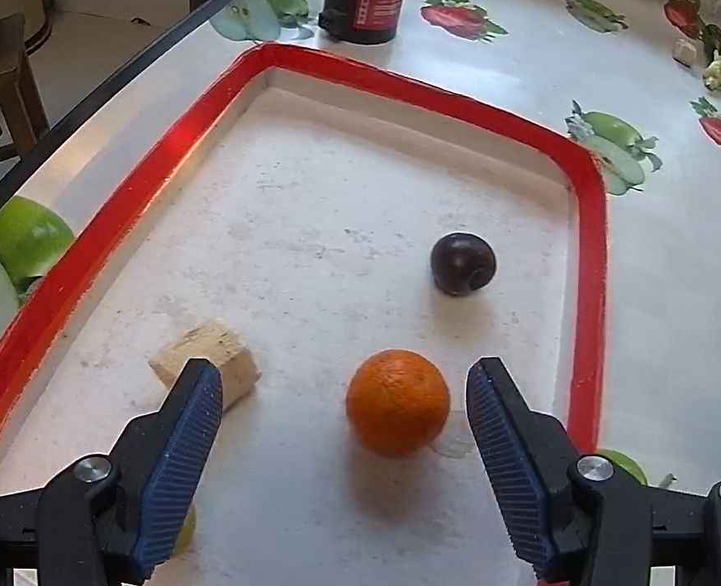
Of the spot at (476, 582) and the spot at (243, 295), the one with the larger depth is the spot at (243, 295).
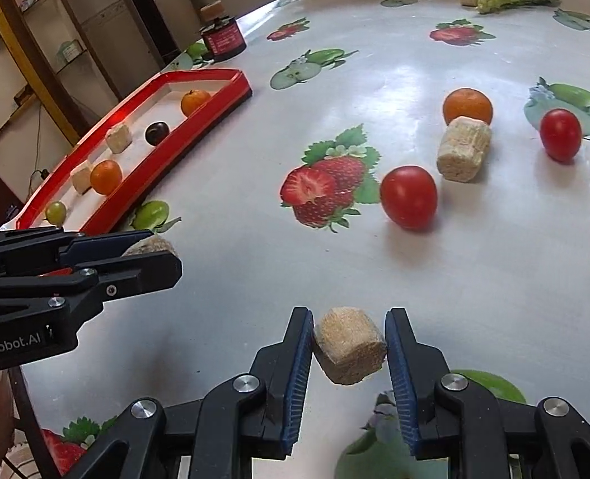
Of the spot at (171, 174) and the spot at (430, 188), the one with the larger depth is the spot at (171, 174).
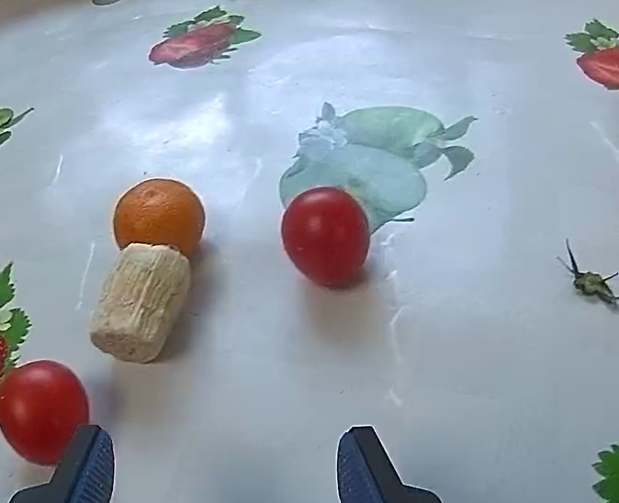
Of the spot at (125, 72) and the spot at (453, 305), the one with the larger depth is the spot at (125, 72).
